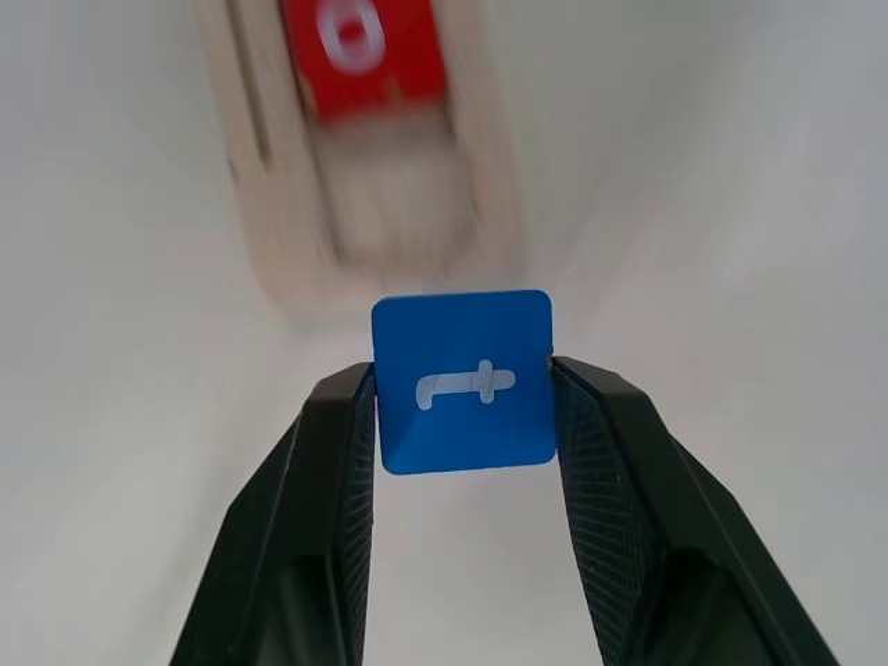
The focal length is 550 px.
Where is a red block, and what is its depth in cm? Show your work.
Location: (365, 54)
Endpoints: (295, 62), (437, 38)
Size in the image = √((437 - 295)² + (62 - 38)²) = 144 px
Actual size ≈ 3.1 cm
Depth = focal length · actual size / size in the image = 550 · 3.1 / 144 = 11.8 cm
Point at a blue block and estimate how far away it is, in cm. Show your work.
Location: (464, 387)
Endpoints: (460, 294), (470, 470)
Size in the image = √((470 - 460)² + (470 - 294)²) = 176 px
Actual size ≈ 3.1 cm
Depth = focal length · actual size / size in the image = 550 · 3.1 / 176 = 9.7 cm
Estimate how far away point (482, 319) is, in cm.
9.7
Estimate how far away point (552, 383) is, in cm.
9.7
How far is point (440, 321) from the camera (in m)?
0.097
